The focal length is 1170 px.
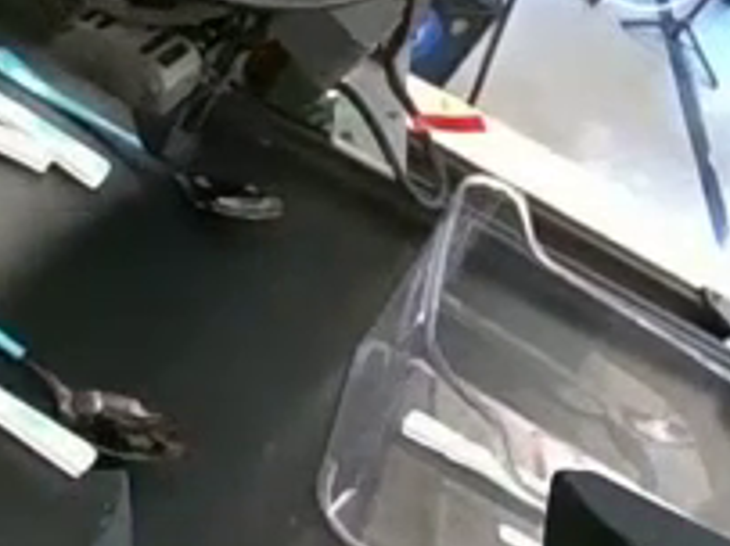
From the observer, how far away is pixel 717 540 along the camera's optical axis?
9.1cm

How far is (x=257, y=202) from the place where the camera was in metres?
0.622

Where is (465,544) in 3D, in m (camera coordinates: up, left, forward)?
(-0.123, -0.044, 0.531)

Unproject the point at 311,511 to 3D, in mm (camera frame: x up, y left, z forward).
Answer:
(-103, 24, 498)

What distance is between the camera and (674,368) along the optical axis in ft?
2.443

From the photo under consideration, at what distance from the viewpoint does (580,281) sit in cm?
75.0

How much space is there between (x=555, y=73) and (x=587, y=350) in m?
2.715

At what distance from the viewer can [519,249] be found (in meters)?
0.727

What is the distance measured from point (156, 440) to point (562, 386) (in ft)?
0.904

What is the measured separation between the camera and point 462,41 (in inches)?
84.01

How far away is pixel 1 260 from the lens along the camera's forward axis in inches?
19.92

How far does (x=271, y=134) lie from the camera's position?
2.250 ft

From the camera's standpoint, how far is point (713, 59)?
418.5 centimetres

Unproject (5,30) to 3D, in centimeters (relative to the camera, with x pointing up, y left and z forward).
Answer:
(13.2, 19.6, 62.6)
